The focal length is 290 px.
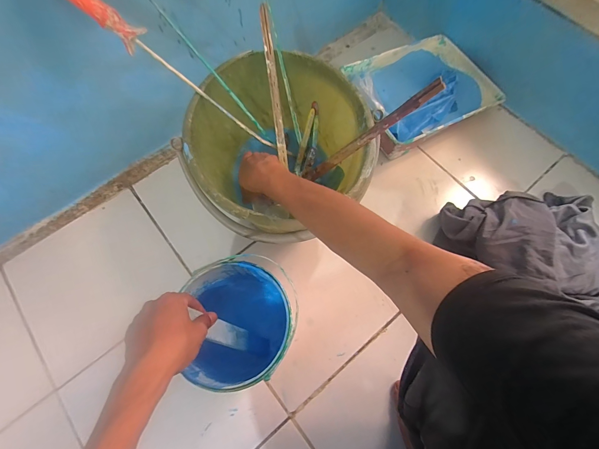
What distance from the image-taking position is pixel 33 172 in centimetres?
59.8

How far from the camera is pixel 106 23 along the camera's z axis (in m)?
0.397

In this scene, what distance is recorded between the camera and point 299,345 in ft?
1.879

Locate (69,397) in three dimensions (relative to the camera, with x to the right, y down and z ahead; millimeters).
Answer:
(-430, 323, 540)

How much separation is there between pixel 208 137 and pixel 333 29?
1.821 feet

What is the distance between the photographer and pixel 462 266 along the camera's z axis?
251 millimetres

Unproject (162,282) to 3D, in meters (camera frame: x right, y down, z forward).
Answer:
(-0.287, 0.122, 0.605)

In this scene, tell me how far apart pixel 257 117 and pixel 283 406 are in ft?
1.908

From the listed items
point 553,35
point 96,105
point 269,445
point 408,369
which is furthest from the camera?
point 553,35

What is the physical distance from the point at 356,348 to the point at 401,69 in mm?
735

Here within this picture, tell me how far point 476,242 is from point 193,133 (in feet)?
1.843

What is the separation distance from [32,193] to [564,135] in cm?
137.9

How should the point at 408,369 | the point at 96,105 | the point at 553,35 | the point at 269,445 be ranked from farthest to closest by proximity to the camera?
the point at 553,35, the point at 96,105, the point at 269,445, the point at 408,369

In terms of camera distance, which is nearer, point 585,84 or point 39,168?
point 39,168

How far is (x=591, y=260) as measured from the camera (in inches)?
21.33

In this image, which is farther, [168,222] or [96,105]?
[168,222]

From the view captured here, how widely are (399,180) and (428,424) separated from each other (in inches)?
20.92

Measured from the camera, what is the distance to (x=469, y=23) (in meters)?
0.730

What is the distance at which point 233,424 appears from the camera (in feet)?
1.722

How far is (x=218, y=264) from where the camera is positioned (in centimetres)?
44.9

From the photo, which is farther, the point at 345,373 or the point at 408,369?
the point at 345,373

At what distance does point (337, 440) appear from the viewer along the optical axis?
1.688 feet

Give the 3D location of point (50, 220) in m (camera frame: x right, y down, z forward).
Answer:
(-0.574, -0.008, 0.665)
